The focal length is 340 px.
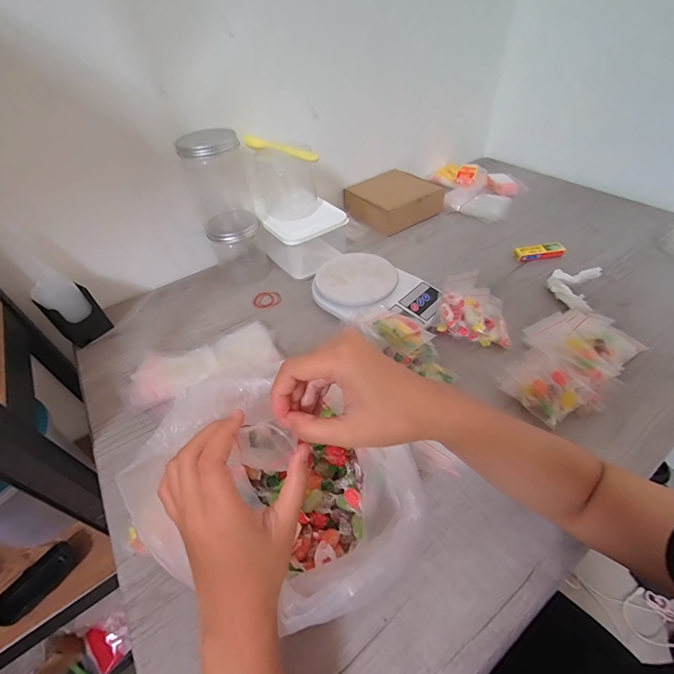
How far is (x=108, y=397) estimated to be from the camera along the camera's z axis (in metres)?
0.474

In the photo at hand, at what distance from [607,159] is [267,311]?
66.1 centimetres

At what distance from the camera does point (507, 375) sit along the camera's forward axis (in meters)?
0.423

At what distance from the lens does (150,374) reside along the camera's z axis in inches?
18.13

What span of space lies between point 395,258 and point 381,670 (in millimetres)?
578

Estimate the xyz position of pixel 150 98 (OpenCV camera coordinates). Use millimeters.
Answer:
(-273, -350, 506)

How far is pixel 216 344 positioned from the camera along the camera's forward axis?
512 millimetres

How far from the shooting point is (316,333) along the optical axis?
52.0 centimetres

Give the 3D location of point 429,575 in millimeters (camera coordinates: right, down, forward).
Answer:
(82, 212, 307)

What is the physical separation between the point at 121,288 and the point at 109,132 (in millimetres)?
248

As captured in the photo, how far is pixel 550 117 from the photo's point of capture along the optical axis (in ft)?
1.865

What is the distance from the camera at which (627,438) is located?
1.255 feet

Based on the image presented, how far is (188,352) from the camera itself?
51.0cm

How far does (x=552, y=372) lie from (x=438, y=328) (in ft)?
0.520

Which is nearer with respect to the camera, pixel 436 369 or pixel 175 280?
pixel 436 369

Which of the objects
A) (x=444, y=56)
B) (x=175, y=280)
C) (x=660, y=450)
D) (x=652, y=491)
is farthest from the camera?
(x=175, y=280)

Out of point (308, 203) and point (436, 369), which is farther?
point (308, 203)

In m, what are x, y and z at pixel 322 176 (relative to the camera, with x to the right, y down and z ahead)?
(-0.032, -0.348, 0.749)

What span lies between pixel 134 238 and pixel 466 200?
0.694m

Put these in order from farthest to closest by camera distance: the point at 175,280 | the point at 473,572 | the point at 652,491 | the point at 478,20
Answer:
the point at 175,280 → the point at 478,20 → the point at 473,572 → the point at 652,491

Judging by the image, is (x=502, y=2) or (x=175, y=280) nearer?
(x=502, y=2)

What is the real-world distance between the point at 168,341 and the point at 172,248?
205mm

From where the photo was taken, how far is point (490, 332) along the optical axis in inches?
18.98
